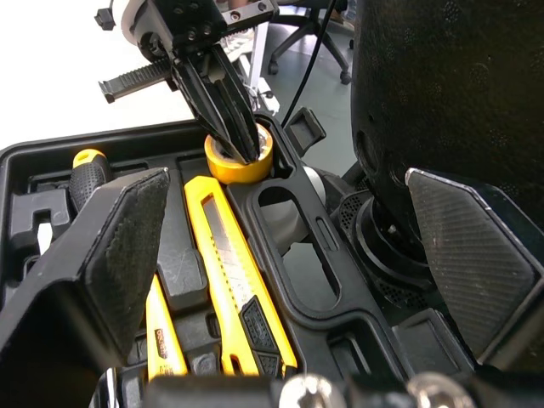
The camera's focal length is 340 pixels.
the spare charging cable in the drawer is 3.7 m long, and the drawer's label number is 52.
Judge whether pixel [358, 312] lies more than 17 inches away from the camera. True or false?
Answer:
False.
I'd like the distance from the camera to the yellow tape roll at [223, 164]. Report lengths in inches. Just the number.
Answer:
8.9
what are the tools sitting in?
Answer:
they're sitting in a black molded plastic tool case.
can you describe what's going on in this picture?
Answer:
a black robot gripper is seen from its wrist camera, with its two dark jaws open over a black molded tool case. the case holds yellow and black tools, including a utility knife, and another black robot gripper is reaching in at a roll of yellow tape. there's a bright white surface at the upper left and an office chair base on the grey floor behind.
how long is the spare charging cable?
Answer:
3.7 m
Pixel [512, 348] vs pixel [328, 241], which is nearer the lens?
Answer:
pixel [512, 348]
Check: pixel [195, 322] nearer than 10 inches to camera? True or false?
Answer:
True.
